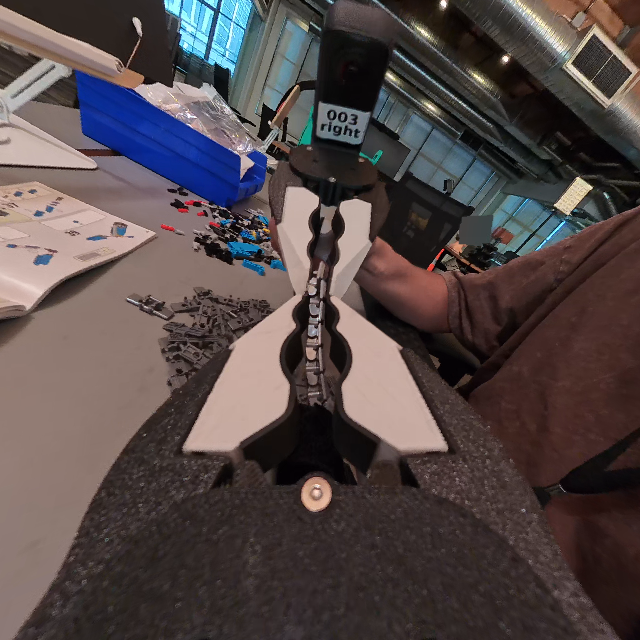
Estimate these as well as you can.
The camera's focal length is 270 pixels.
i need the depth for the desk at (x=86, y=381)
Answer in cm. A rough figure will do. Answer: 17
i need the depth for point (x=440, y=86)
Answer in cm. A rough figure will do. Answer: 457
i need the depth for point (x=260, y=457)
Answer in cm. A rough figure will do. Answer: 7
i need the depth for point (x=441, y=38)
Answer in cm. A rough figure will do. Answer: 386
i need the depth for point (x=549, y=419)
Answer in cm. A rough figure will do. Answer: 31
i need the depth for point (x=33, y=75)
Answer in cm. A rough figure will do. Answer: 33
